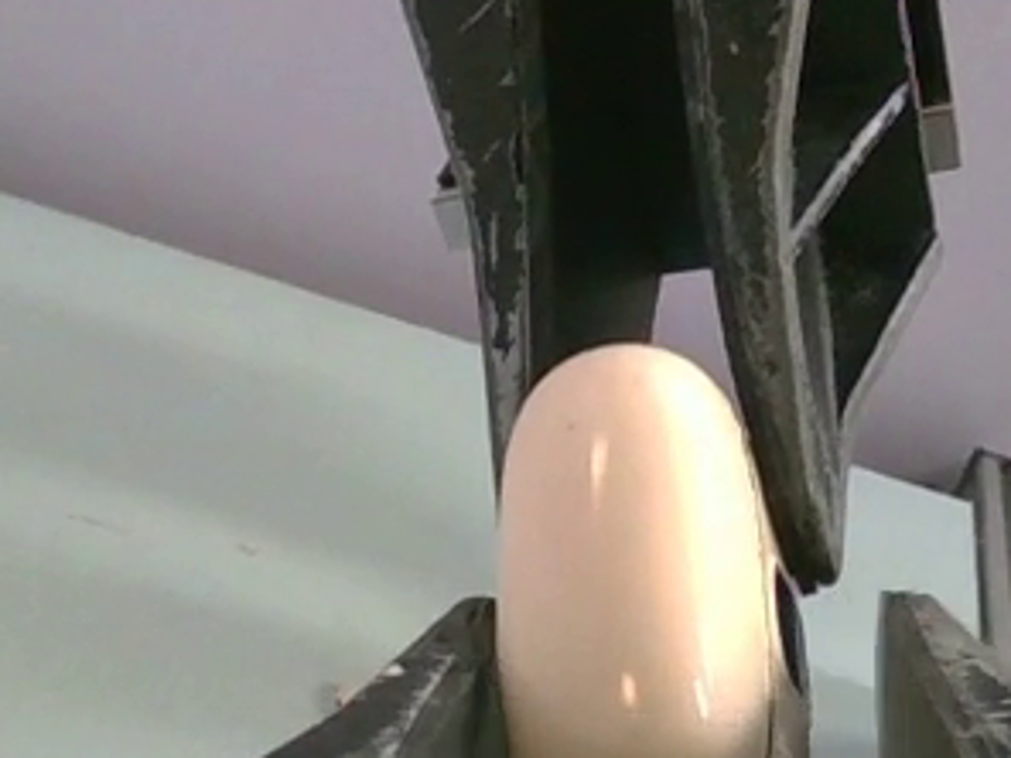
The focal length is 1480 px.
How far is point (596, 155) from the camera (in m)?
0.167
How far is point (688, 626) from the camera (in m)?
0.121
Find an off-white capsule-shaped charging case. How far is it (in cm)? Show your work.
Position in the image: (650, 660)
Edge pixels: (495, 661), (793, 620)
Span in pixels = sqrt((793 - 495)^2 + (661 - 620)^2) = 301 px
Actual span: about 2.6 cm
Distance from the camera = focal length * actual span / span in pixels = 1480 * 2.6 / 301 = 12.8 cm
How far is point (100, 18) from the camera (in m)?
0.810
